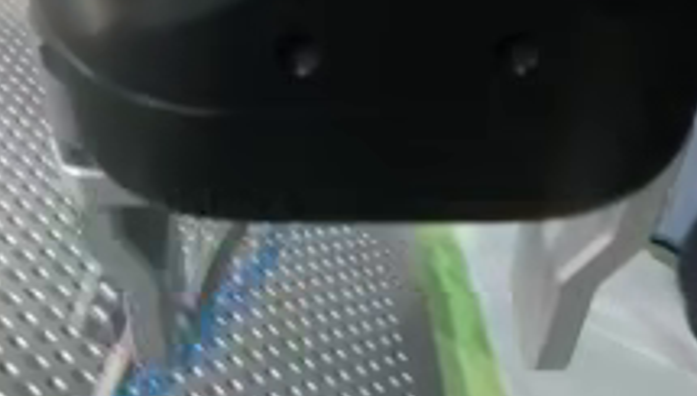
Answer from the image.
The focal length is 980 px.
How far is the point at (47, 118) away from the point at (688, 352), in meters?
Straight line: 0.564 m.

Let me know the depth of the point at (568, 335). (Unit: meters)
The depth is 0.169 m.

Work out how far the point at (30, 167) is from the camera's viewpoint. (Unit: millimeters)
552 mm, roughly.

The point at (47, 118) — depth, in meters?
Depth: 0.616 m.

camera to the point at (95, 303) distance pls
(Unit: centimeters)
Approximately 46.0 cm.

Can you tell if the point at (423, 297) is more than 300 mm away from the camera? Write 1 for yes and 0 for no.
1

